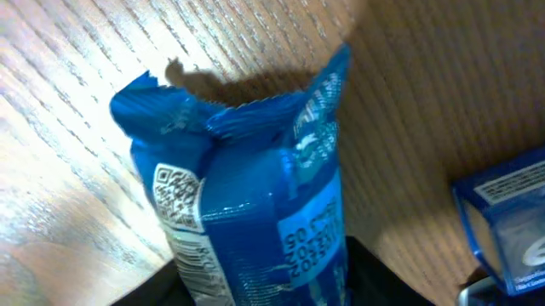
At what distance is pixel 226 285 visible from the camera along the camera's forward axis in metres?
0.06

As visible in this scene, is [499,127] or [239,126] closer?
[239,126]

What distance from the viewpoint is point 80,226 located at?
3.94 inches

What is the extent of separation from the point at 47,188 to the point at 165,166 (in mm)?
62

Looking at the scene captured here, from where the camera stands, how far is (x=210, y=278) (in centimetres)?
6.2

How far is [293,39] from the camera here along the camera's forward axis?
2.92 inches

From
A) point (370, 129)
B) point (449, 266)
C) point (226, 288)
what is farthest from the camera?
point (449, 266)

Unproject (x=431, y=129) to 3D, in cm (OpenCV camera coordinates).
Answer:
(4.9, -0.7, 8.6)

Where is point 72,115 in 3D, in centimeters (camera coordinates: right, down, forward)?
(-6.0, -1.1, 8.2)

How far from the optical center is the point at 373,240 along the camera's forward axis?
0.10 m

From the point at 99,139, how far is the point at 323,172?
0.07 m

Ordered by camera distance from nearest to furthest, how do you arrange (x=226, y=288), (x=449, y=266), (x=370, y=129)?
(x=226, y=288), (x=370, y=129), (x=449, y=266)

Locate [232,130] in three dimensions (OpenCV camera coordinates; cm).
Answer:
(-1.0, -0.5, 6.6)

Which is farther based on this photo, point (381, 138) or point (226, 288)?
point (381, 138)

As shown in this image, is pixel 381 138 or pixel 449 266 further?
pixel 449 266

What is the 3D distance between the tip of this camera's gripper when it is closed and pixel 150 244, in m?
0.05

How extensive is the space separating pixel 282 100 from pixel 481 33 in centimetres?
5.8

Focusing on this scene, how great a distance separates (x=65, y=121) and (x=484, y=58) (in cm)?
12.3

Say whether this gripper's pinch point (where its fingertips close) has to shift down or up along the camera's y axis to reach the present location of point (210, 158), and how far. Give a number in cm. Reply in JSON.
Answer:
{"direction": "up", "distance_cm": 3.2}

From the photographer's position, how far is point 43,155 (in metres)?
0.09

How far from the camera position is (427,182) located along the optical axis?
0.309ft

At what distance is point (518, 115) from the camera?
84mm

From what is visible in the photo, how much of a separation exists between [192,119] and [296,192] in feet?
0.10

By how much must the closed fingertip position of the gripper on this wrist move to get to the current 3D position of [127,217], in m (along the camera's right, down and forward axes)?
(-0.052, -0.011, 0.003)

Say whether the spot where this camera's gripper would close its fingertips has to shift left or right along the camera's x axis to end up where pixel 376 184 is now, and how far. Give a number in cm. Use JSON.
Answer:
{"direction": "right", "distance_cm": 3.6}

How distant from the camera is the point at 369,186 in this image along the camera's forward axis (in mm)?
94
